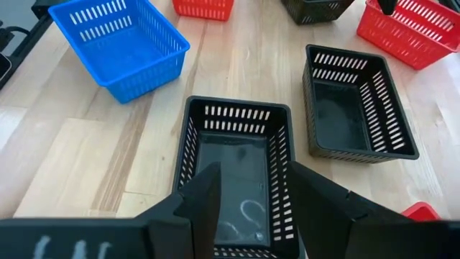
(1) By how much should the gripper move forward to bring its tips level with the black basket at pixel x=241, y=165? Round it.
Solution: 6 inches along the approach axis.
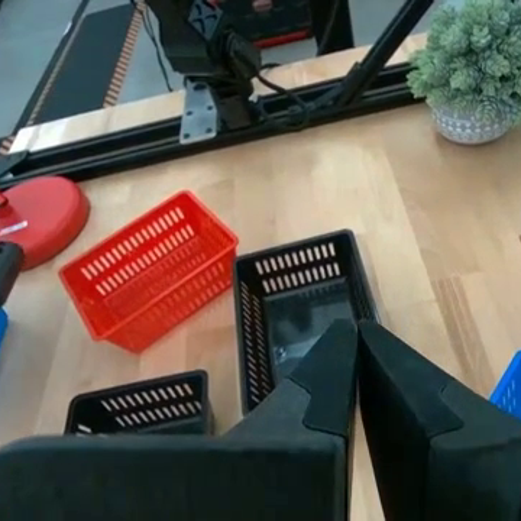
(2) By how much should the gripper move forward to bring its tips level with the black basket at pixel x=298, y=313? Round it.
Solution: 12 inches along the approach axis.
